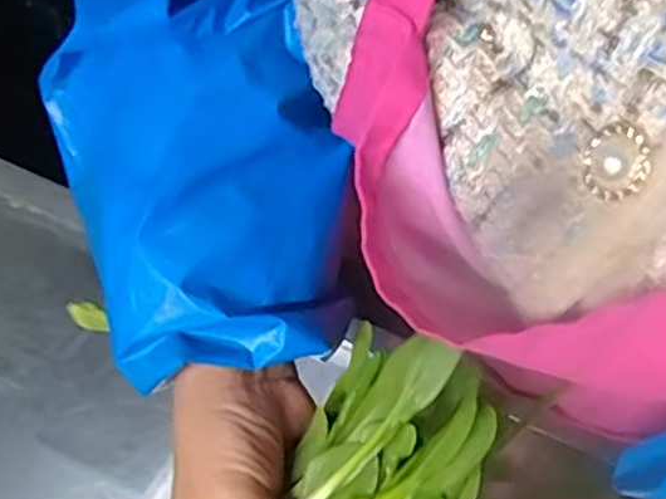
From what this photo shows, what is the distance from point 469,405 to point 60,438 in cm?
33.2

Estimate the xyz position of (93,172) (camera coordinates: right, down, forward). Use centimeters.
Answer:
(-10.6, -3.2, 38.1)

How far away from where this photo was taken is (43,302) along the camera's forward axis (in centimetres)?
55.9

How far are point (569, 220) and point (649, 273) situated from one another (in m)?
0.028

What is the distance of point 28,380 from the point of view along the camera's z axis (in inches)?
21.55

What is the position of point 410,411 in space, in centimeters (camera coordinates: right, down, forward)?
(3.0, 6.2, 30.0)

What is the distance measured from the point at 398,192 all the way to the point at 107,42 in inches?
5.94

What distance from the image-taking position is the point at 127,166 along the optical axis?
14.02 inches

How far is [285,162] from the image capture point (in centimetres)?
34.3

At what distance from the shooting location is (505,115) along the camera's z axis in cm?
22.7

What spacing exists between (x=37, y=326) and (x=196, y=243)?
0.275 meters

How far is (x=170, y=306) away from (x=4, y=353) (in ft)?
0.915

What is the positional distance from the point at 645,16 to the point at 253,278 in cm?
19.5

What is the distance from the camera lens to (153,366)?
0.326 m

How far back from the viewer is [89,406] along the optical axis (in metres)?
0.541

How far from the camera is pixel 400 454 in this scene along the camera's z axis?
310 mm

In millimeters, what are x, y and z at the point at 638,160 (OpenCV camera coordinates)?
(80, -23, 209)

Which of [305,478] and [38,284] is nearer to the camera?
[305,478]

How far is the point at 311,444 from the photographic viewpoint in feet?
1.079
